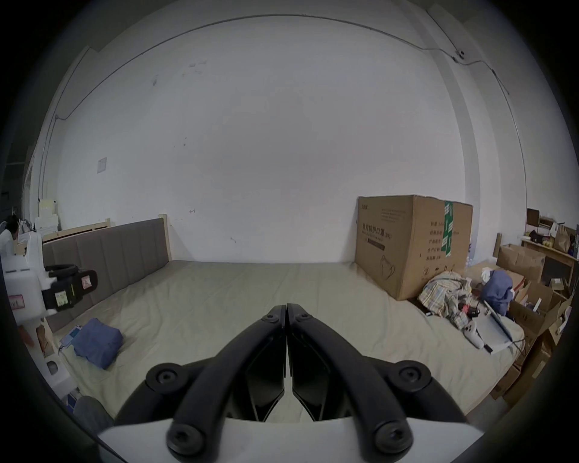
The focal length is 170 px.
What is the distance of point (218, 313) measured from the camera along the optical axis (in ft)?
2.007

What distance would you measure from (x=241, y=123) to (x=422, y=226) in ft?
4.309

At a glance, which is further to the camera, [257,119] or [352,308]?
[257,119]

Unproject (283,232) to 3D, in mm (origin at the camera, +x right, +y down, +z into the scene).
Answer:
(-45, 4, 1232)

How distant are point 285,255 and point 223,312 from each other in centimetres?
69.9

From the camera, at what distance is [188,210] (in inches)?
46.71

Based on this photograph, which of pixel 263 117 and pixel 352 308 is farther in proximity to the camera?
pixel 263 117

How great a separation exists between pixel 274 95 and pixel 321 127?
0.451m

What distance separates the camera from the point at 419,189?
3.833 ft

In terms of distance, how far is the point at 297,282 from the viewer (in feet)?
3.052

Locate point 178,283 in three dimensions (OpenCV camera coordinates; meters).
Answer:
(-0.634, 0.295, 0.824)

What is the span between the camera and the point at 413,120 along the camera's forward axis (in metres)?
1.034

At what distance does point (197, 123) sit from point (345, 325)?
1622mm

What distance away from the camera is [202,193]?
116.8 centimetres

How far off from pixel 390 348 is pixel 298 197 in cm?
103.4

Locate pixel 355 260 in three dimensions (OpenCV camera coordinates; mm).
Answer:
(514, 225, 1264)

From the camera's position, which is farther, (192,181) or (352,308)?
(192,181)

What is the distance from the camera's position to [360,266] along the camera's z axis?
1157mm

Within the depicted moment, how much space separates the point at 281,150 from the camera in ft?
3.693

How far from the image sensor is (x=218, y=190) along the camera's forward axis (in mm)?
1170

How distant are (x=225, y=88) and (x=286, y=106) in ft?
1.830
